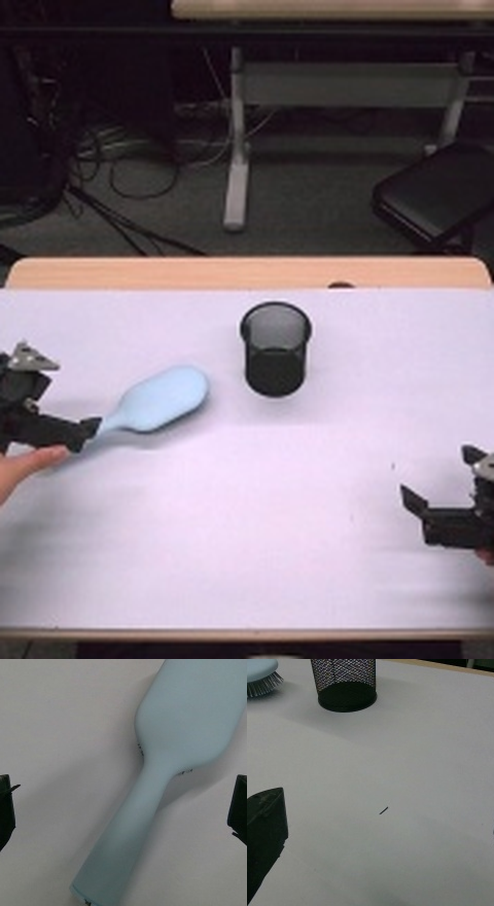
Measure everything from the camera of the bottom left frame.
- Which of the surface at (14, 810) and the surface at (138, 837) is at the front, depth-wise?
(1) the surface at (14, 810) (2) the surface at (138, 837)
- 2
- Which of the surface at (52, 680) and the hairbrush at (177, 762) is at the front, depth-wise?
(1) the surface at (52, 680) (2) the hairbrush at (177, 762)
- 2
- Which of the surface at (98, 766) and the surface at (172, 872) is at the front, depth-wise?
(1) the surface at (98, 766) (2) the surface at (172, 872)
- 2
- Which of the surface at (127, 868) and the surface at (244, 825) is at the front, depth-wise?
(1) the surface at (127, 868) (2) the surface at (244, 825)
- 2
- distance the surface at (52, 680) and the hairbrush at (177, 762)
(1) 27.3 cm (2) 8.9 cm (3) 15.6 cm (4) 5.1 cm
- 3
